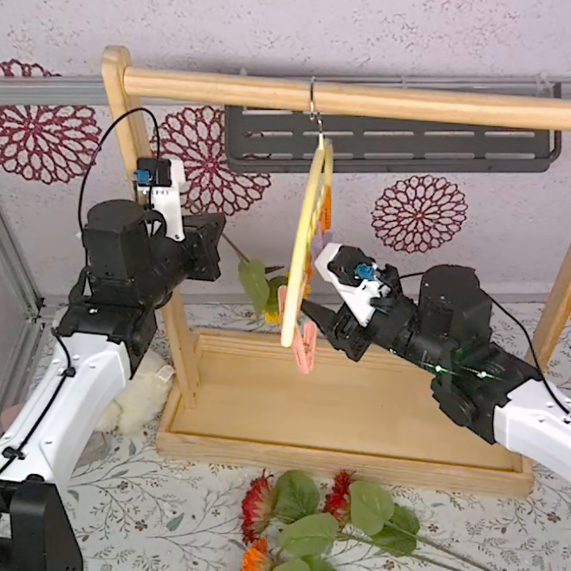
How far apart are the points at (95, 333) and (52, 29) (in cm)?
53.7
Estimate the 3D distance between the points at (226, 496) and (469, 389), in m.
0.49
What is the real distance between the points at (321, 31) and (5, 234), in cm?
64.3
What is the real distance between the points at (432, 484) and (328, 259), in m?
0.47
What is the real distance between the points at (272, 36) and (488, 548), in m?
0.79
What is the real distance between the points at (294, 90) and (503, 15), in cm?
43.1
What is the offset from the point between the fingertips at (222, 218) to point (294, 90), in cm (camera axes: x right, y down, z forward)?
9.7, -8.2, -19.9
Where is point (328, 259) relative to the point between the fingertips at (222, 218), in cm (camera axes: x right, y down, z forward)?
13.2, 8.2, -19.0
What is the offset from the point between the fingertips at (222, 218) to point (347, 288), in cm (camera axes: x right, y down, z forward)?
15.0, 11.1, -18.3
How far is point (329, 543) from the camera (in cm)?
91.8
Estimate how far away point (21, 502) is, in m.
0.47
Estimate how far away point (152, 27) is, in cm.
89.1
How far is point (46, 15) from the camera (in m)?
0.88
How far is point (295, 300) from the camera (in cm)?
59.8
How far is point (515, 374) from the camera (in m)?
0.62
